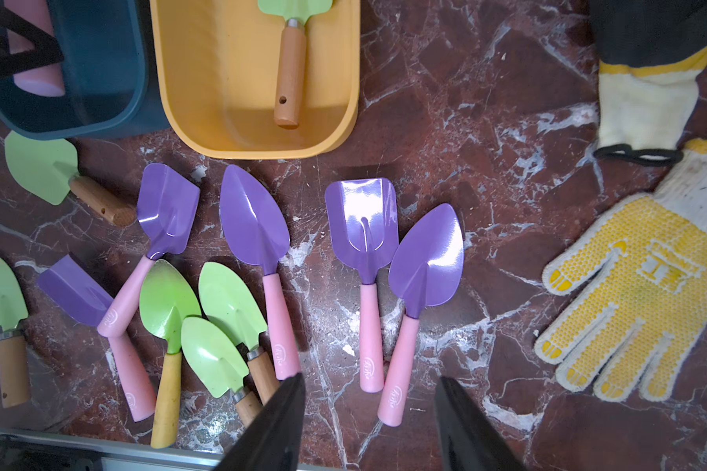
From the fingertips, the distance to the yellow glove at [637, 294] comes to 30 cm.
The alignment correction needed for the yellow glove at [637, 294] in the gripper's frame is 25 cm to the right and 7 cm down.
